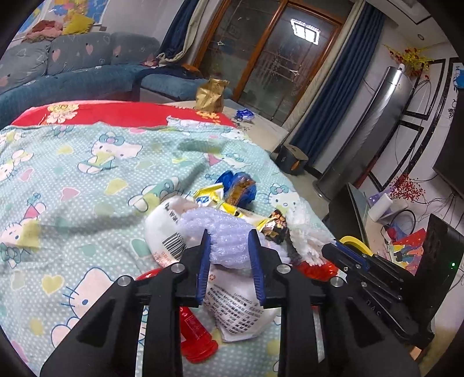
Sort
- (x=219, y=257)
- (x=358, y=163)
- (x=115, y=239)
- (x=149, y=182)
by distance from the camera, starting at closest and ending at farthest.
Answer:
1. (x=219, y=257)
2. (x=115, y=239)
3. (x=149, y=182)
4. (x=358, y=163)

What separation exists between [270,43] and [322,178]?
6.347 feet

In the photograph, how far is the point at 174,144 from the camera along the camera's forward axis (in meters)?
0.32

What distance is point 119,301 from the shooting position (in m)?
0.05

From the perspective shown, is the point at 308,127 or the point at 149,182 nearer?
the point at 149,182

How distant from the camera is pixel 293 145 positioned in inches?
79.57

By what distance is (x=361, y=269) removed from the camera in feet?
0.42

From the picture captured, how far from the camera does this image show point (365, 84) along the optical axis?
135.9cm

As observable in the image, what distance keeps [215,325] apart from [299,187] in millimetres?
1793

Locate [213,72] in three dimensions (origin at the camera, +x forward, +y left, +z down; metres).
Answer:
(2.249, 0.258, -1.784)

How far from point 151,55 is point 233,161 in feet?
9.44

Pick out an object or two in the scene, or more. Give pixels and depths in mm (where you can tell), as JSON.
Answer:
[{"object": "blue wrapper", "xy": [249, 195], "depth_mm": 276}, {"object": "white printed bag", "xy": [232, 305], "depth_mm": 127}, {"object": "yellow wrapper", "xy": [211, 200], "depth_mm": 235}, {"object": "lavender foam net", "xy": [225, 232]}, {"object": "bed cover", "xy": [87, 174], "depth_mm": 202}]

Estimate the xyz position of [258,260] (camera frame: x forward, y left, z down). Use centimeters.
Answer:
(8.6, -1.4, 3.6)

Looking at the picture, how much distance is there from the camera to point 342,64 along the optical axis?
130.9cm

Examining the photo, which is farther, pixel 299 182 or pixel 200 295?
pixel 299 182

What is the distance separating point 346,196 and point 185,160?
1290 millimetres

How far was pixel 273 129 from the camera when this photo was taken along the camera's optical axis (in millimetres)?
1413

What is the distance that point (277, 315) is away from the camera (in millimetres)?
170
